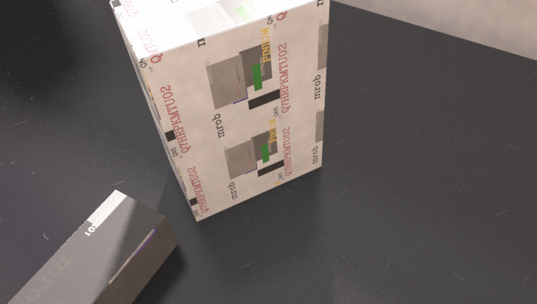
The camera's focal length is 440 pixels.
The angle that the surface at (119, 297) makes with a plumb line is 0°.
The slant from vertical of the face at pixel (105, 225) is 90°.
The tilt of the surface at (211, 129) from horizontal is 90°.
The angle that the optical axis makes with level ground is 50°.
